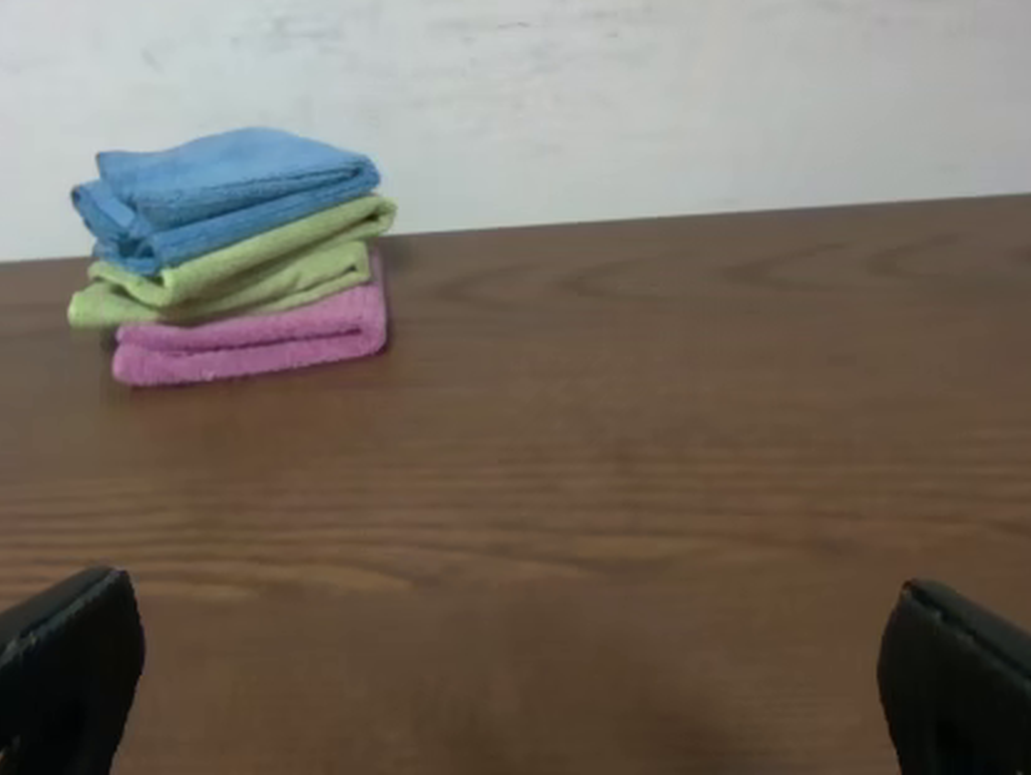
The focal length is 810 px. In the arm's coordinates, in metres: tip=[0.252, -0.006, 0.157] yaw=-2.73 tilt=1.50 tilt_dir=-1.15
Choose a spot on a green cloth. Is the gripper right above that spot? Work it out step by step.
Green cloth: pixel (302, 262)
Spot straight below the gripper: below the image
Error right in the image ~ -0.129 m
Error up in the image ~ 0.372 m
Image right, in the arm's axes = (cos(yaw), sin(yaw)) = (cos(-2.73), sin(-2.73)) = (-0.916, -0.400)
Image up, in the arm's axes = (-sin(yaw), cos(yaw)) = (0.400, -0.916)
Move = error right * image right + error up * image up = -0.129 * (-0.916, -0.400) + 0.372 * (0.400, -0.916) = (0.267, -0.289) m
Target = tip + move = (0.252, -0.006) + (0.267, -0.289) = (0.519, -0.295) m
Length of the move = sqrt(0.267**2 + (-0.289)**2) = 0.393 m
Lined up (within 0.02 m)? 0.393 >= 0.02, so no
